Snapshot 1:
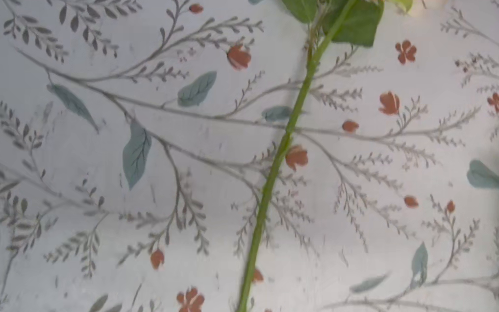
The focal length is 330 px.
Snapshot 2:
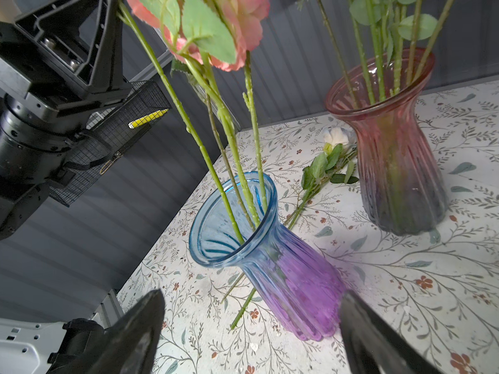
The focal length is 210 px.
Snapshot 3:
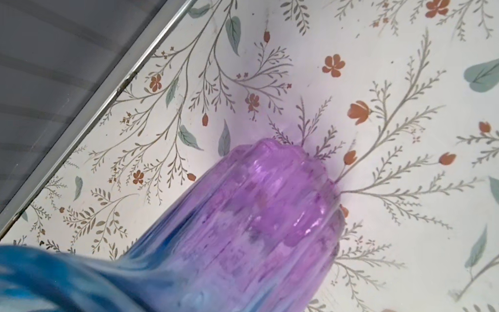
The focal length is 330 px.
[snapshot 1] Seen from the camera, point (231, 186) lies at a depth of 211 mm.
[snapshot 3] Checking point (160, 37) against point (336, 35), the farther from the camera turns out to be point (160, 37).
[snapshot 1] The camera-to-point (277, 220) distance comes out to 203 mm.
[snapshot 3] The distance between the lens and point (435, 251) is 235 mm.
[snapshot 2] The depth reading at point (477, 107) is 365 mm.
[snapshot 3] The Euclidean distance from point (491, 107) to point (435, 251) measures 95 mm.
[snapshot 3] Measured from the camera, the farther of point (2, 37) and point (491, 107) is point (2, 37).
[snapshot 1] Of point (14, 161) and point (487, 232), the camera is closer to point (487, 232).
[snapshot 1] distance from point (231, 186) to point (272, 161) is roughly 30 mm
